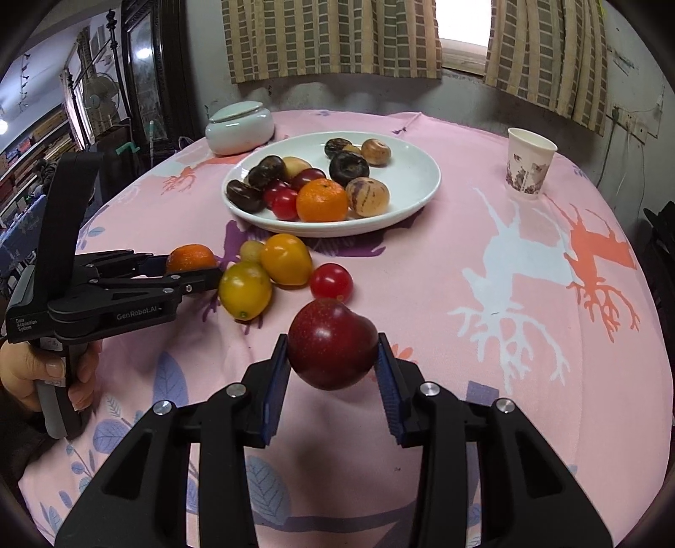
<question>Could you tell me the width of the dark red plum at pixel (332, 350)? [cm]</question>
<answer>3.8 cm</answer>
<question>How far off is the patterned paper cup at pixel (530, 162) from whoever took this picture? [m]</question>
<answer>0.230 m</answer>
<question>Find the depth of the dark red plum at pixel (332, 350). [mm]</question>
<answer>97 mm</answer>
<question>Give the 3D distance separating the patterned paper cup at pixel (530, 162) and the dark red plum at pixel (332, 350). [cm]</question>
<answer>32.3 cm</answer>
